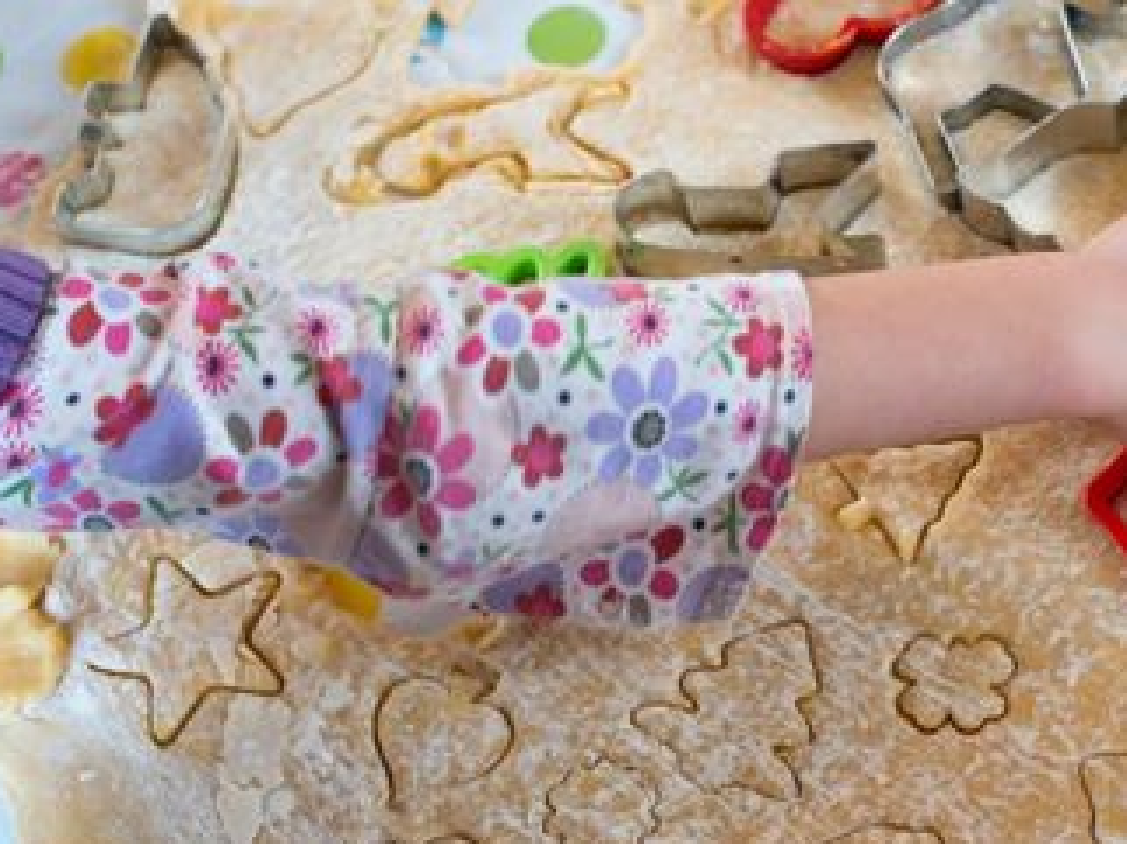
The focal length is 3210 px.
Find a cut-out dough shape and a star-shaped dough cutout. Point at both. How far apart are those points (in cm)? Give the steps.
Cut-out dough shape: at (488, 145), depth ~ 93.3 cm
Star-shaped dough cutout: at (194, 646), depth ~ 86.3 cm
Difference in the image plane ~ 15.8 cm
Depth difference = 93.3 - 86.3 = 7.0 cm
Distance = sqrt(difference in the image plane**2 + depth difference**2) = sqrt(15.8**2 + 7.0**2) = 17.3 cm
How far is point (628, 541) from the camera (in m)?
0.808
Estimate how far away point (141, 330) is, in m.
0.769
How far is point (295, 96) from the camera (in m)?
0.949
